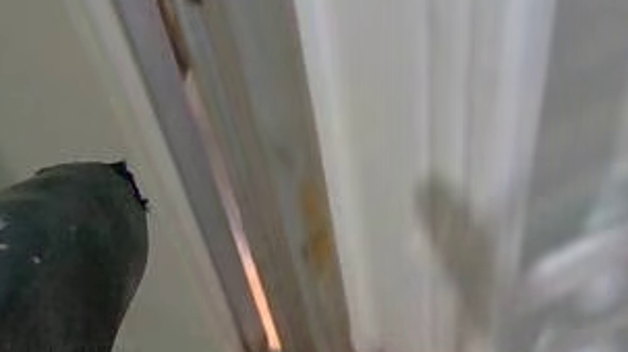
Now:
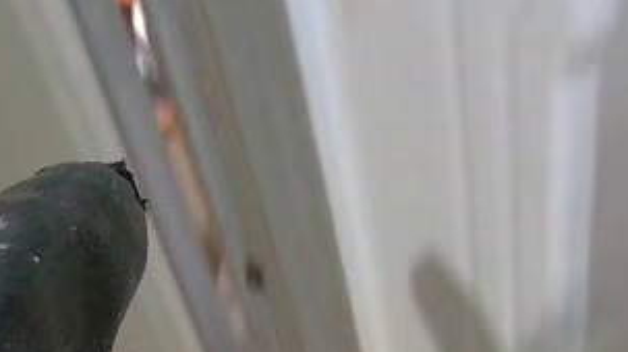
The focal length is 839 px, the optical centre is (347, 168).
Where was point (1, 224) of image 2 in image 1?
on the gripper
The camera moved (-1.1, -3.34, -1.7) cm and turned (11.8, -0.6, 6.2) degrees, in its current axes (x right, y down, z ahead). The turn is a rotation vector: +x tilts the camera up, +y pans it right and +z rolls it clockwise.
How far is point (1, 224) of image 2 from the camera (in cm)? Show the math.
In image 1: it moves with the camera, so can't triangulate
Estimated depth: about 7.6 cm
